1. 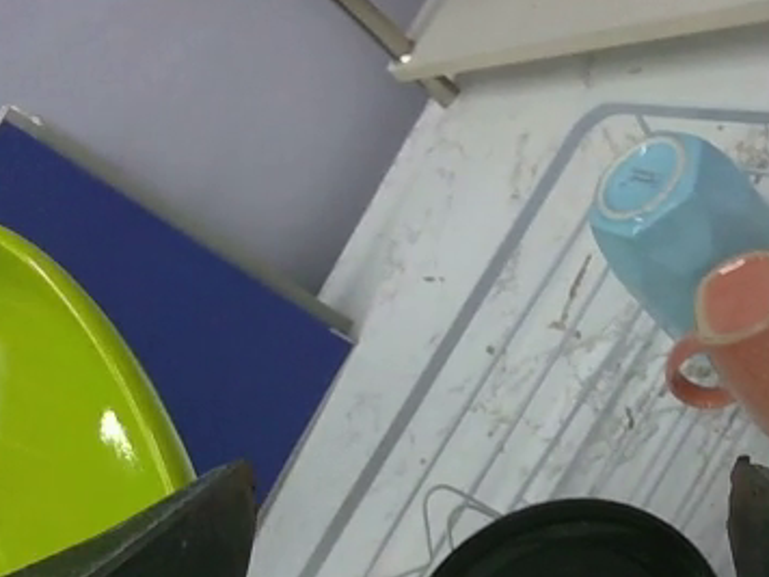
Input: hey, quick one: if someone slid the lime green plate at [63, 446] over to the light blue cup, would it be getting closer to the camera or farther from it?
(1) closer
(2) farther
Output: 2
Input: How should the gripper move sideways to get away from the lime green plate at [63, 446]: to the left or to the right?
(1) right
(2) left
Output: 1
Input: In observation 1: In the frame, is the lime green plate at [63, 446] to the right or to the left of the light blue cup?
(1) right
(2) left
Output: 2
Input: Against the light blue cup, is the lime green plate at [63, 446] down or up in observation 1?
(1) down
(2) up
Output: 1
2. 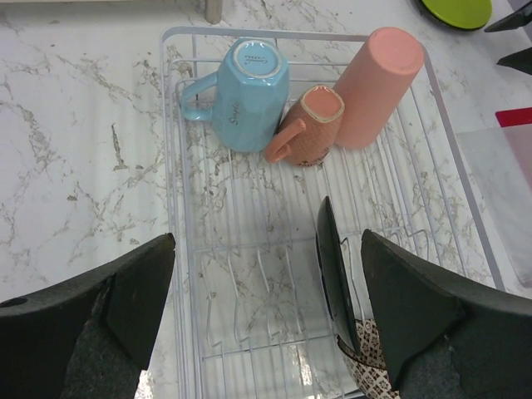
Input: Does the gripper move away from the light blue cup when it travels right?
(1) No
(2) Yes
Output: 2
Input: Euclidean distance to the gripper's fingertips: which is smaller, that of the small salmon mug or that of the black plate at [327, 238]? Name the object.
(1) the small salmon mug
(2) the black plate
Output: 2
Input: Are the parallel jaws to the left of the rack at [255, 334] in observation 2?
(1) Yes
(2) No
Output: 2
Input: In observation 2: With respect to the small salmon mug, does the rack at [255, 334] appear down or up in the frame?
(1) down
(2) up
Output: 1
